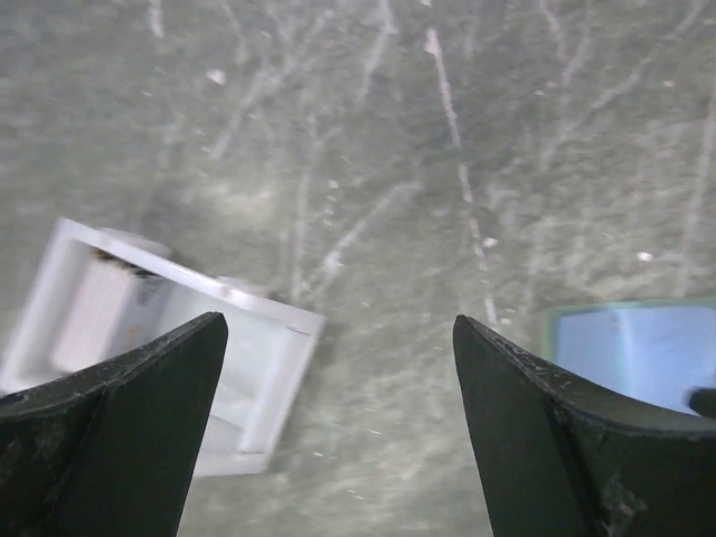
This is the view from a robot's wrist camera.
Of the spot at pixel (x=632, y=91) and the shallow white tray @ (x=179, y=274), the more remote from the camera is the spot at pixel (x=632, y=91).
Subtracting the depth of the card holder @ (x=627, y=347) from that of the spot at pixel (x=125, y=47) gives 6.2 cm.
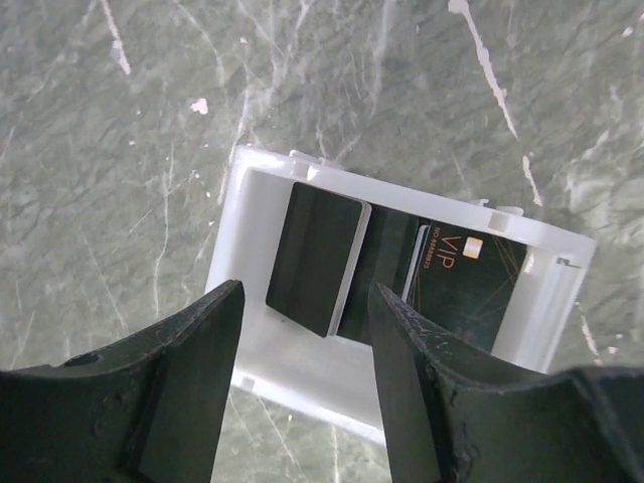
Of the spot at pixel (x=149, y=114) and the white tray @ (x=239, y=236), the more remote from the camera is the spot at pixel (x=149, y=114).
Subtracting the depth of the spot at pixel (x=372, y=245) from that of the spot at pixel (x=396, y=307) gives -12.7 cm.
